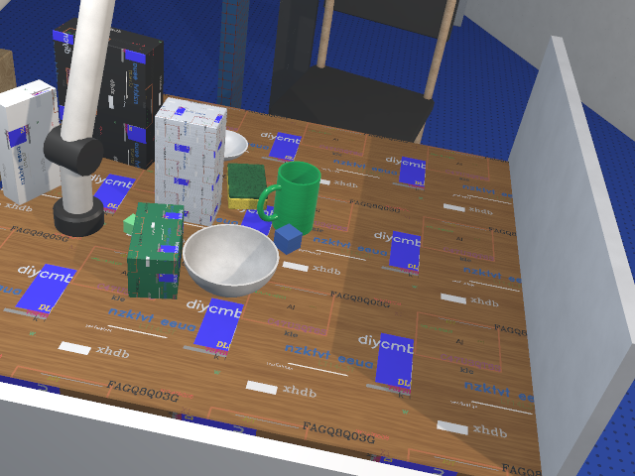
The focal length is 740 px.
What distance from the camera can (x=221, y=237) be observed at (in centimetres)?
110.2

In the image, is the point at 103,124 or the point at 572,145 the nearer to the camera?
the point at 572,145

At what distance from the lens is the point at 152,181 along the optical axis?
4.087ft

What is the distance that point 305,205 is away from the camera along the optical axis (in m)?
1.146

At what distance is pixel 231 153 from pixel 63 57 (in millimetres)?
328

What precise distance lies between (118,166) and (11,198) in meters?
0.189

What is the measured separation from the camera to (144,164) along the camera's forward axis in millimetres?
1263

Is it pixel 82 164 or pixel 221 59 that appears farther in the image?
pixel 221 59

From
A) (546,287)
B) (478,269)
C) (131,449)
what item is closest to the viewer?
(131,449)

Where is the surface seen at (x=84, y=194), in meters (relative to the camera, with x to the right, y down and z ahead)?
(-0.342, -0.063, 1.082)

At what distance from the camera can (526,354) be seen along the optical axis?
3.417 feet

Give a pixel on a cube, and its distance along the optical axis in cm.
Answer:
(288, 239), 112.4 cm

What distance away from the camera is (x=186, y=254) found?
1047 mm

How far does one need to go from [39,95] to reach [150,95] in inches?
7.13

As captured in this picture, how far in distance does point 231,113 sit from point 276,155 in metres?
0.166

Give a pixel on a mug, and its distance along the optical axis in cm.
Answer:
(293, 196), 113.3 cm

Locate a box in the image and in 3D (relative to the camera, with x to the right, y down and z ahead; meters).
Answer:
(190,158), at (-0.190, -0.119, 1.098)

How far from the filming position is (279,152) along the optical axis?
1.374 meters

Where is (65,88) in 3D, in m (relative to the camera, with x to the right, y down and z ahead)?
(-0.417, -0.247, 1.220)

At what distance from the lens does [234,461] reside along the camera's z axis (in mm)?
731
